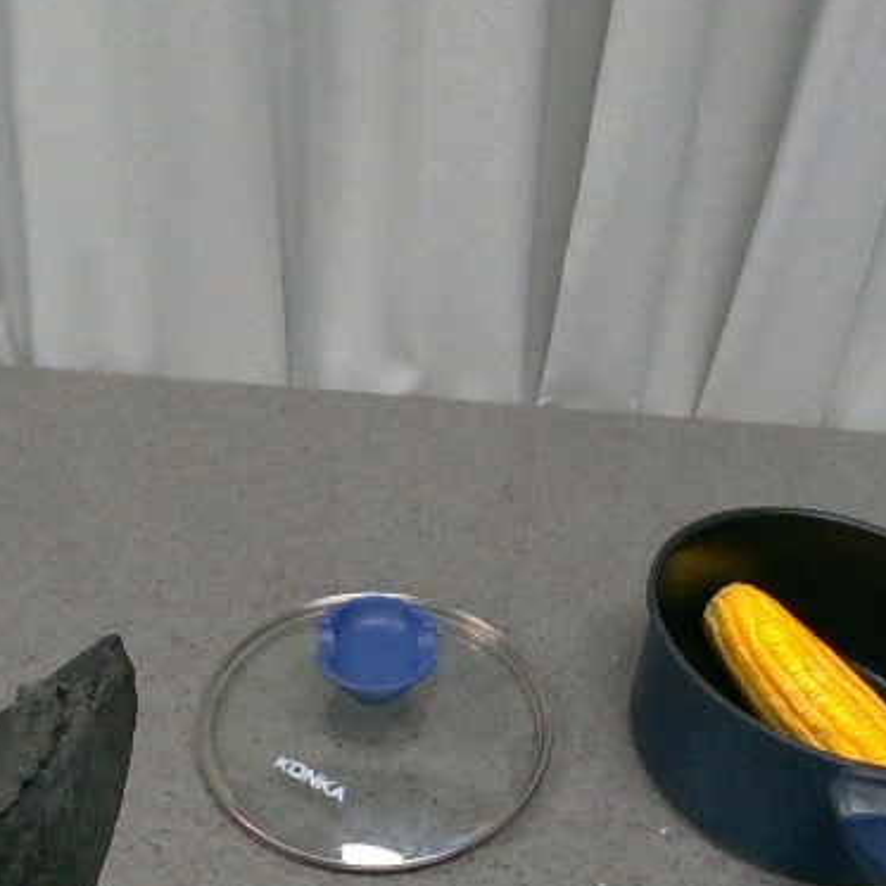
<question>What lateral offset separates the lid at pixel <376, 735> from the gripper's fingertips in centimeters? Round it. Positive means right.</question>
<answer>-4</answer>
<question>I need to know whether the corn is less than 50 centimeters from the hand's fingertips. Answer yes or no.</question>
<answer>Yes</answer>
<question>Distance from the jaw tips to the lid at pixel <376, 735> along the approach axis in centimeters? Round it.</question>
<answer>26</answer>
<question>If the gripper moves 44 centimeters in the direction it points, is it still short of the pot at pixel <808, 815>, or not? Answer yes or no.</question>
<answer>No</answer>
<question>Do we move right or left to line up with the pot?</question>
<answer>right</answer>
